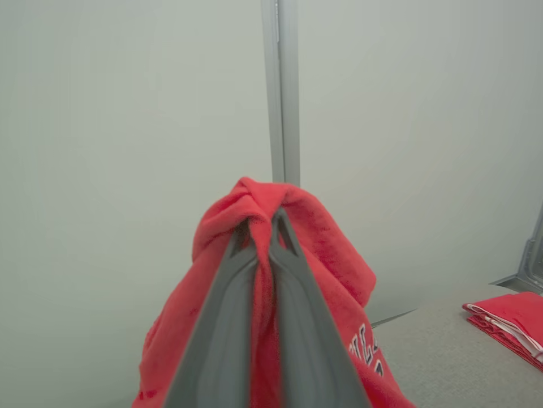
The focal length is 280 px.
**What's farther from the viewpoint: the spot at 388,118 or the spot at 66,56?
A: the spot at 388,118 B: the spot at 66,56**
A

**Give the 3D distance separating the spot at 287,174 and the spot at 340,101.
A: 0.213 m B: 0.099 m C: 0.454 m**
A

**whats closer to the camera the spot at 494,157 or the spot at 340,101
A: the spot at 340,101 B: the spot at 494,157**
A

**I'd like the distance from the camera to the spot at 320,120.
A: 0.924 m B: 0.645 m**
B

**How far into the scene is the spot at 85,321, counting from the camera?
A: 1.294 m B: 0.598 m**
B

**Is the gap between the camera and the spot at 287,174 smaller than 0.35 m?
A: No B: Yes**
A

